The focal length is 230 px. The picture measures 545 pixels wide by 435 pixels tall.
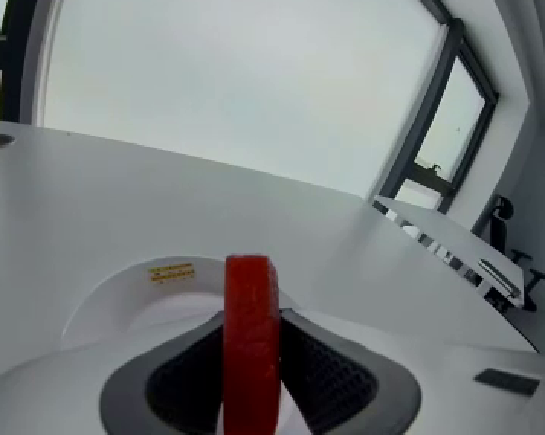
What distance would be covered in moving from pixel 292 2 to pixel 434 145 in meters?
1.199

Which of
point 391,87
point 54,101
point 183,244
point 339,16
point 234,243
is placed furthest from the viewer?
point 391,87

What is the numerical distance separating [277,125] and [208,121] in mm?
263

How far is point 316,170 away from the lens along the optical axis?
3.402 ft

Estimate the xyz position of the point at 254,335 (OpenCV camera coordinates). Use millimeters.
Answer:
(-6, 40, 74)

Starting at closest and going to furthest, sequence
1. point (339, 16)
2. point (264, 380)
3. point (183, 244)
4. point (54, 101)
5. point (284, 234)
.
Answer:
point (264, 380) < point (183, 244) < point (284, 234) < point (54, 101) < point (339, 16)

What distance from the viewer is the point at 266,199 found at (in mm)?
377

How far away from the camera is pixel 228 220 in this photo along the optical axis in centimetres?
27.9

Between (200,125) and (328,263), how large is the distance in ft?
2.139

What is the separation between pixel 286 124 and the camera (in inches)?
33.48

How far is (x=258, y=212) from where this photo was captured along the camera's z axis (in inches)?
12.85

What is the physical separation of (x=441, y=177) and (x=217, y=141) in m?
1.630

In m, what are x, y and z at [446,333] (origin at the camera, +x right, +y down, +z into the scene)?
(0.221, 0.149, 0.244)

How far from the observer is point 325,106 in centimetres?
87.3

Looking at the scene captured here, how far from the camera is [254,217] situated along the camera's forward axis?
1.015 ft

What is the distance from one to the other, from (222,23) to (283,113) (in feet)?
1.254

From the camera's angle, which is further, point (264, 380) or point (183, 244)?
point (183, 244)

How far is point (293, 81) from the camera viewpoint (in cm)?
76.5

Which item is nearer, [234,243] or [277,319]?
[277,319]

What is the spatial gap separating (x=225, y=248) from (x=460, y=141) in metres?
1.916

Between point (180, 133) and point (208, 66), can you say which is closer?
point (208, 66)

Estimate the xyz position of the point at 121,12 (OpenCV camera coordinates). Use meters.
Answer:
(-0.423, -0.581, 0.430)

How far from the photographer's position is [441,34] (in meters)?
0.871
